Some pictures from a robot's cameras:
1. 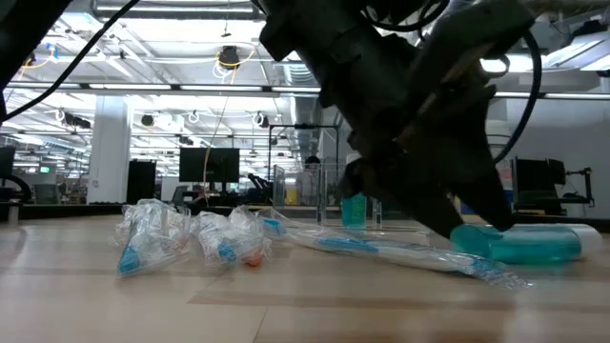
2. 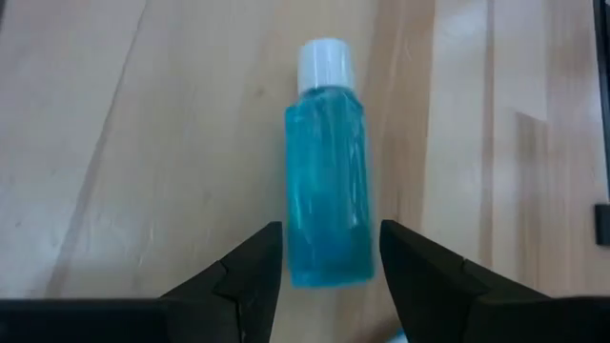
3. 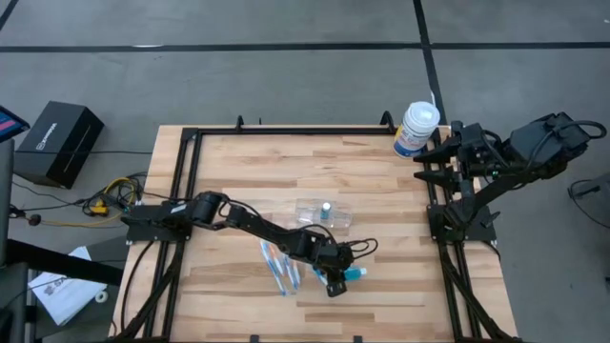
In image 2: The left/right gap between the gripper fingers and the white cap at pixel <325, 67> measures 0.4 centimetres to the left.
